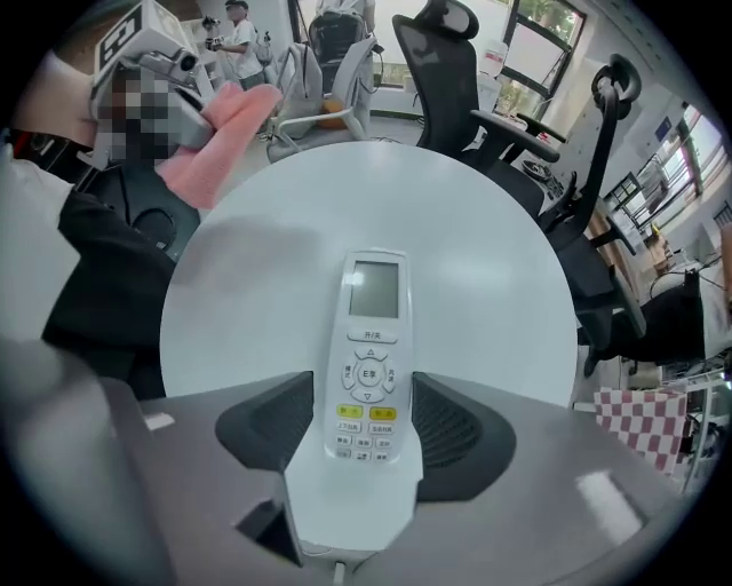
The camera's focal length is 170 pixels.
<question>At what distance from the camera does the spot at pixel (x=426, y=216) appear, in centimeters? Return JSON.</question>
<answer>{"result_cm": 17.3}</answer>
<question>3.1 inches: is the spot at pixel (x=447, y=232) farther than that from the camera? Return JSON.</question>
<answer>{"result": true}</answer>
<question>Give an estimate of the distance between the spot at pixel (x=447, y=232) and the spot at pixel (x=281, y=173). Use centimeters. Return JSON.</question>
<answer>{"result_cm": 23.3}</answer>
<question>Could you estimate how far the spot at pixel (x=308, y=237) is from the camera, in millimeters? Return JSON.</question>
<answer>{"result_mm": 162}</answer>
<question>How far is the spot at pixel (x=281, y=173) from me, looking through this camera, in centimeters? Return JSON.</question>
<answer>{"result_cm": 20.4}</answer>
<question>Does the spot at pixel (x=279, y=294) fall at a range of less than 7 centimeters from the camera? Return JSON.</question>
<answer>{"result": false}</answer>
